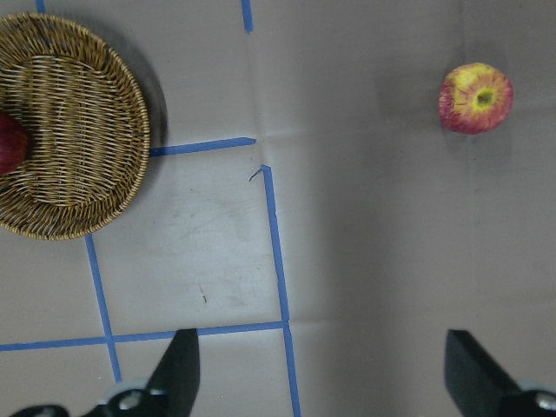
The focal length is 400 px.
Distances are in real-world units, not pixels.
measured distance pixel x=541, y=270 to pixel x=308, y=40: 39.0 centimeters
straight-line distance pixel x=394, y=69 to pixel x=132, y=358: 49.1 centimeters
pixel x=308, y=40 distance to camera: 45.4 centimeters
